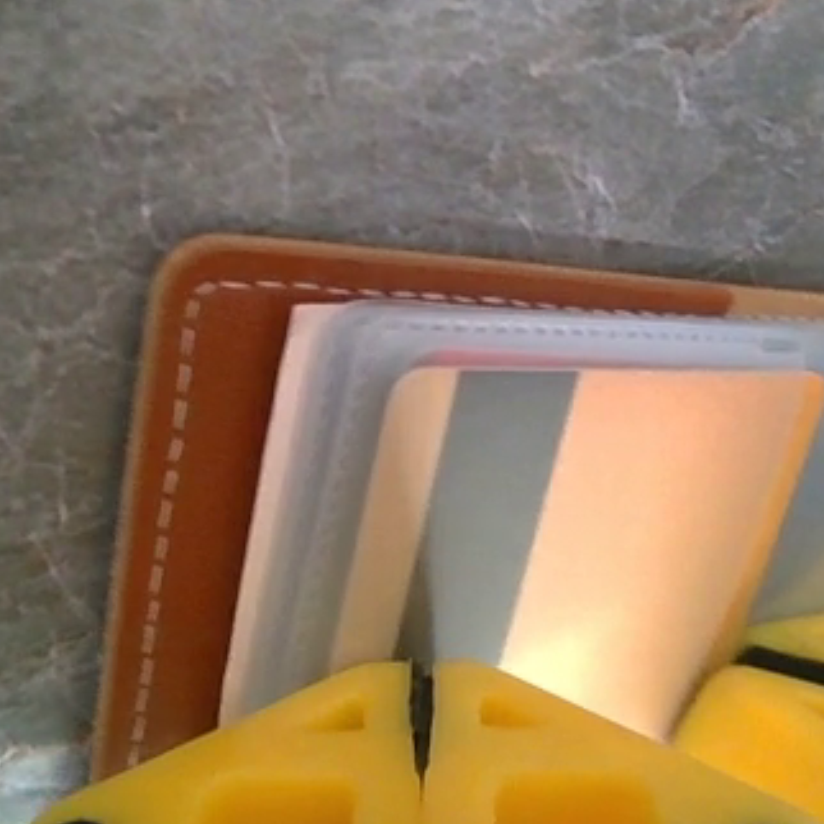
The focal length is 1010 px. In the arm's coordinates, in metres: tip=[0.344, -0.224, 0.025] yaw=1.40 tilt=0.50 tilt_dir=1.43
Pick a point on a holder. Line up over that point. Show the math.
Holder: at (177, 495)
Spot straight below the gripper: (363, 636)
Error right in the picture ≈ -0.017 m
Error up in the picture ≈ 0.024 m
Picture right, in the arm's axes = (cos(yaw), sin(yaw)) = (cos(1.40), sin(1.40)) = (0.170, 0.985)
Picture up, in the arm's axes = (-sin(yaw), cos(yaw)) = (-0.985, 0.170)
Move = error right · picture right + error up · picture up = -0.017 · (0.170, 0.985) + 0.024 · (-0.985, 0.170) = (-0.027, -0.013) m
Goal = tip + move = (0.344, -0.224) + (-0.027, -0.013) = (0.317, -0.237) m
Length of the move = √((-0.027)² + (-0.013)²) = 0.030 m
Already lined up (within 0.02 m)? 0.030 ≥ 0.02, so no
